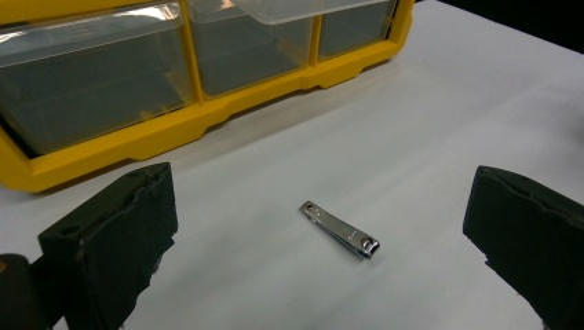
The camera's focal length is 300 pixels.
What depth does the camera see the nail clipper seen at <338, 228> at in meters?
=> 0.195 metres.
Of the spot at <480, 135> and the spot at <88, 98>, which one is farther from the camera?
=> The spot at <480, 135>.
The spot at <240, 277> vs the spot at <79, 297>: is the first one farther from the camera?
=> Yep.
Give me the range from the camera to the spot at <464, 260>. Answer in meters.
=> 0.192 metres.
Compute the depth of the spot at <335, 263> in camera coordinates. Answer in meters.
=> 0.186 metres.
